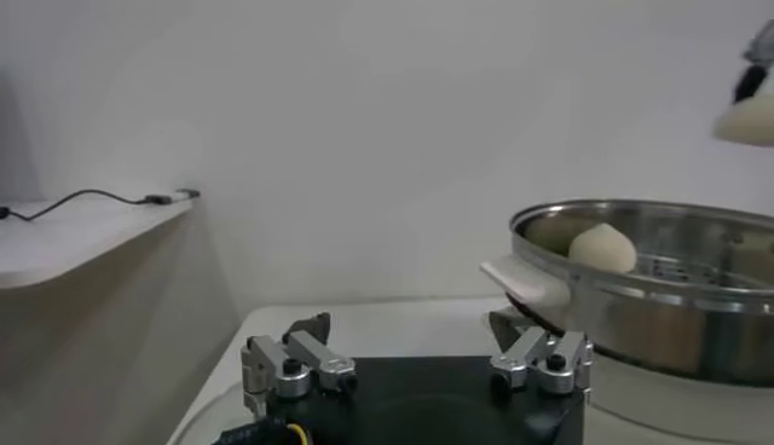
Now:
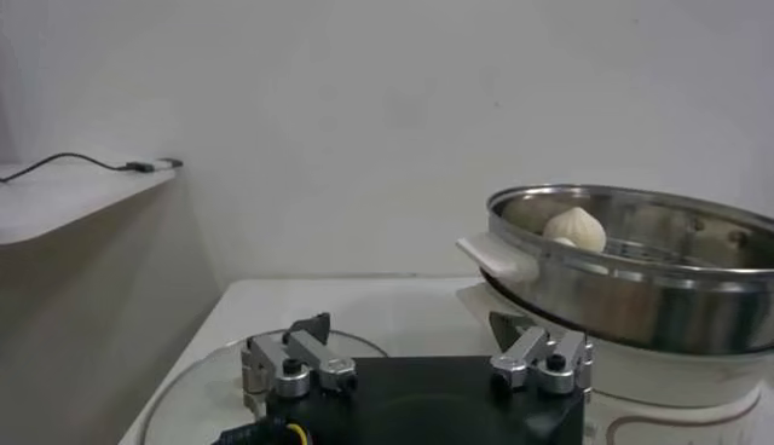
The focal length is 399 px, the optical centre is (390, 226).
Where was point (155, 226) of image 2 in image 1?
[174, 257]
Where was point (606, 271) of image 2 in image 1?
[641, 294]
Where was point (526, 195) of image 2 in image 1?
[550, 212]
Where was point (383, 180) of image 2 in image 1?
[400, 202]
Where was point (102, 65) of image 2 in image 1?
[121, 102]
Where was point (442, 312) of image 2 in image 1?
[465, 336]
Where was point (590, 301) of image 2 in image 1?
[627, 327]
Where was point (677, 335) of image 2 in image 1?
[728, 363]
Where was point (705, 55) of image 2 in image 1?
[728, 58]
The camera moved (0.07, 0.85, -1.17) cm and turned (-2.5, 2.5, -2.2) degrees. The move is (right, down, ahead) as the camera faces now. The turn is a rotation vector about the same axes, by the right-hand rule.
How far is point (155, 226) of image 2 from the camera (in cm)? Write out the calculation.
In image 1: (174, 257)
Lens distortion: small
Corrected for the turn = (174, 257) rotated by (2.5, -2.5, 2.2) degrees = (151, 231)
Disparity in y = 231 - 226 = 5 px, too small to triangulate
Depth ≈ 71.8 cm
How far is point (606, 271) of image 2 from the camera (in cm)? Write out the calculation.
In image 1: (641, 294)
Lens distortion: small
Corrected for the turn = (641, 294) rotated by (2.5, -2.5, 2.2) degrees = (613, 284)
Disparity in y = 284 - 271 = 13 px
Pixels from centre = 284 - 226 = 58 px
Depth = (focal length × move down - pixels from centre × move ahead) / disparity = (399 × 0.85 - 58 × (-1.17)) / 13 = (339.15 - (-67.86)) / 13 = 407.01 / 13 = 31.3 cm
